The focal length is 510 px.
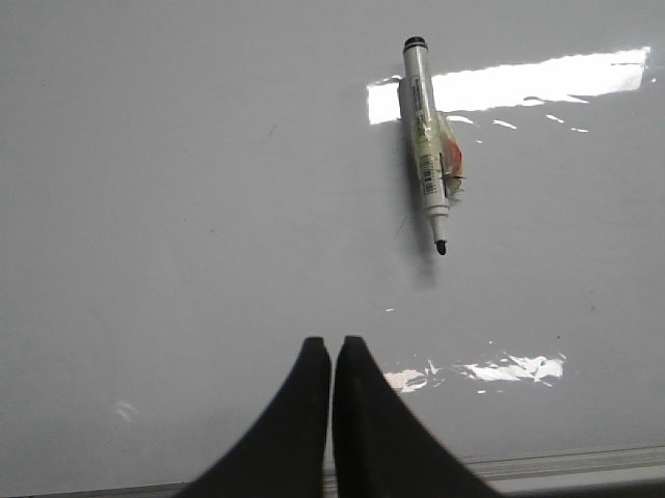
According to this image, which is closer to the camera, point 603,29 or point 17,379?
point 17,379

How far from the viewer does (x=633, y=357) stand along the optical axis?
27.1 centimetres

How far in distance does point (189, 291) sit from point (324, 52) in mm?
179

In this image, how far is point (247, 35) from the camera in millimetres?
350

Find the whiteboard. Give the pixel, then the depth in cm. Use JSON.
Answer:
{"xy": [187, 187], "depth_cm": 31.4}

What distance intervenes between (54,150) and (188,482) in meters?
0.214

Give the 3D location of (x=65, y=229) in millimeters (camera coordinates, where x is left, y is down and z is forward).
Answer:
(159, 1, 307)

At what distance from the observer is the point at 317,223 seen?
0.303 metres

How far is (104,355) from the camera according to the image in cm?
28.2

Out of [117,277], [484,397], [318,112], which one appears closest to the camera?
[484,397]

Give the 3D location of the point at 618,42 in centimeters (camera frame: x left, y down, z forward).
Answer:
(-18.4, -12.0, 33.3)

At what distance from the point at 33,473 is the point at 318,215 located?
0.200 meters

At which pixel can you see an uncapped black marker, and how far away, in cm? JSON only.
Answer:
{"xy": [425, 140], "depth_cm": 29.1}

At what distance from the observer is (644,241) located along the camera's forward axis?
0.292m

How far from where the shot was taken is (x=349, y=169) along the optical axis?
31.5cm

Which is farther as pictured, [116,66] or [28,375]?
[116,66]

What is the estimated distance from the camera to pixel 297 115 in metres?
0.328

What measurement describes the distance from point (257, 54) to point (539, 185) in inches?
7.87

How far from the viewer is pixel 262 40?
34.8cm
